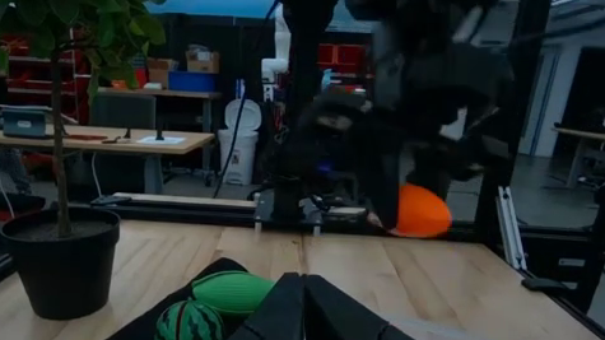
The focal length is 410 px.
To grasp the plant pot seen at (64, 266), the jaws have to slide left.
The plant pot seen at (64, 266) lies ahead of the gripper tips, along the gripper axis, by 11.6 inches.
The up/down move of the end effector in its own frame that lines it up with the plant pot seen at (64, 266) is 5.3 inches down.
